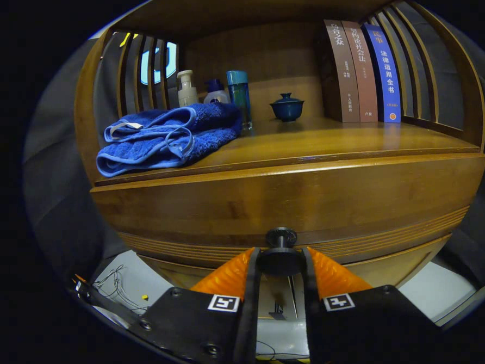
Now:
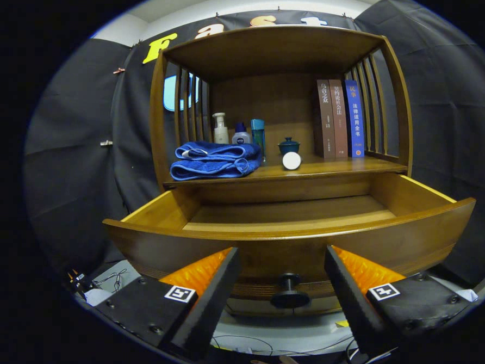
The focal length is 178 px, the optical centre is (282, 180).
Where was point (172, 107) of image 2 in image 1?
[146, 80]
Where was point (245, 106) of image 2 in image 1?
[226, 62]
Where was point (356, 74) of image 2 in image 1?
[376, 24]
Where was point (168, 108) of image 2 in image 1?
[144, 82]
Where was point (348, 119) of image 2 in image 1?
[376, 68]
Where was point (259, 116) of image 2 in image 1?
[241, 69]
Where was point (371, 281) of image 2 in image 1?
on the gripper
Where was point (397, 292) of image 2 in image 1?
on the gripper
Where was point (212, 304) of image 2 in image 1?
on the gripper
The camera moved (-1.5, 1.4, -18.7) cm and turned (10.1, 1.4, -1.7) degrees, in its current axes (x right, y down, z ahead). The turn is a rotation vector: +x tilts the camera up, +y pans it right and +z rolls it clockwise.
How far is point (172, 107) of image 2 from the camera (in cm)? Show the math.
In image 1: (146, 80)
Lens distortion: too large to triangulate
Depth: about 82.4 cm
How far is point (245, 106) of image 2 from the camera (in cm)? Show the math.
In image 1: (226, 62)
Lens distortion: too large to triangulate
Depth: about 60.4 cm
